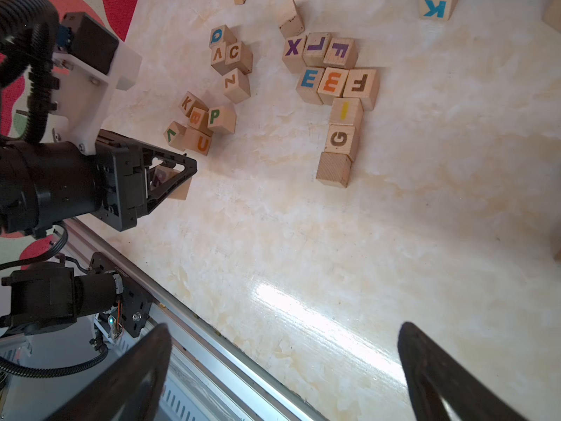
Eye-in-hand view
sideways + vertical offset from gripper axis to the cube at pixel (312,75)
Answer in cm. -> 3.6 to the right, then 9.1 up
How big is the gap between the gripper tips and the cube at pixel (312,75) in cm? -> 27.7
